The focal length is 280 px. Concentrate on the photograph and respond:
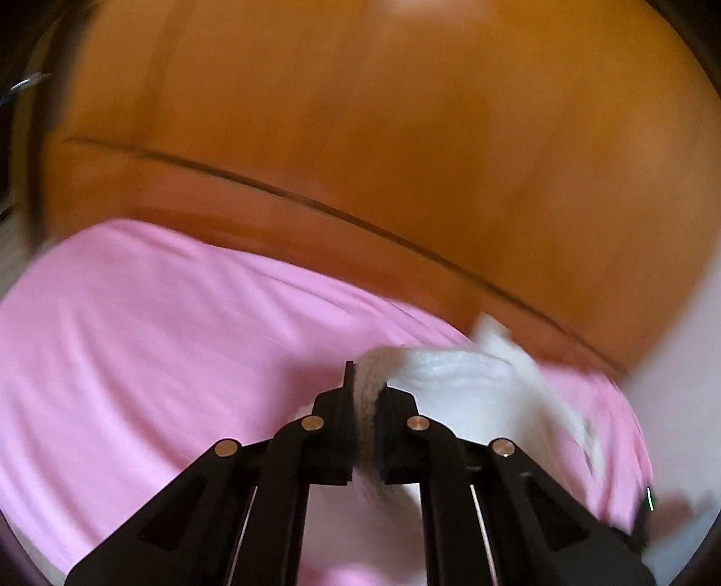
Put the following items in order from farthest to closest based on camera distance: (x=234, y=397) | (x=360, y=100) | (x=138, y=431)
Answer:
(x=360, y=100)
(x=234, y=397)
(x=138, y=431)

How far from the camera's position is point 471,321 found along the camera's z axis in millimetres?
602

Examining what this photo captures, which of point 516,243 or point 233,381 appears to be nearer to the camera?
point 233,381

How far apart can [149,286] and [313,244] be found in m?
0.299

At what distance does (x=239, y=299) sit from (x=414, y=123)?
0.376 m

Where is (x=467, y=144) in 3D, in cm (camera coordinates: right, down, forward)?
(17.6, -25.6, 37.3)

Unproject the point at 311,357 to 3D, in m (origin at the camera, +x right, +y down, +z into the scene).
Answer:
(-0.063, 0.073, 0.358)

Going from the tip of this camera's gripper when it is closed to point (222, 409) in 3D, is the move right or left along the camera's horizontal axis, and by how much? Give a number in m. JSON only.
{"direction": "left", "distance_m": 0.143}

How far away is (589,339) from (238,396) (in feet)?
3.013

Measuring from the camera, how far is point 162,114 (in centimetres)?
32.1

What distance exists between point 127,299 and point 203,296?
4.49 inches

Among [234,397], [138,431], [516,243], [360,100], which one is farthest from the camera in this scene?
[516,243]

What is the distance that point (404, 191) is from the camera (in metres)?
0.437

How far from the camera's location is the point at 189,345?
280 mm

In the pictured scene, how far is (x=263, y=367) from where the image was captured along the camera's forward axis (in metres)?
0.311

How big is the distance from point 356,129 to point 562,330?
0.704m

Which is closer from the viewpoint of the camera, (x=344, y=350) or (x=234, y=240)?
(x=344, y=350)

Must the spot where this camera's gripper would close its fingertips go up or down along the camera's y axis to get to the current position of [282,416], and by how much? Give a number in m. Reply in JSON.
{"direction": "down", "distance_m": 0.090}

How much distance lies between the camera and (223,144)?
0.376 metres

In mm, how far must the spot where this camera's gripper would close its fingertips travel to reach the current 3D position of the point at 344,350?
268

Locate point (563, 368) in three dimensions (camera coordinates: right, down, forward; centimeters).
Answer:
(64.5, 20.8, 68.1)

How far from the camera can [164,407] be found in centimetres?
21.5

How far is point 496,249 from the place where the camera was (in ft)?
1.623

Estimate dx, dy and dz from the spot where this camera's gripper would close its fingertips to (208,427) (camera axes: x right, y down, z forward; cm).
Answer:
(-15.0, 9.0, 9.7)

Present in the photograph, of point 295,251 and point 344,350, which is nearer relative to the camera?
point 344,350

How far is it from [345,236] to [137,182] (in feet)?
1.538

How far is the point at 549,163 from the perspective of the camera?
368 mm
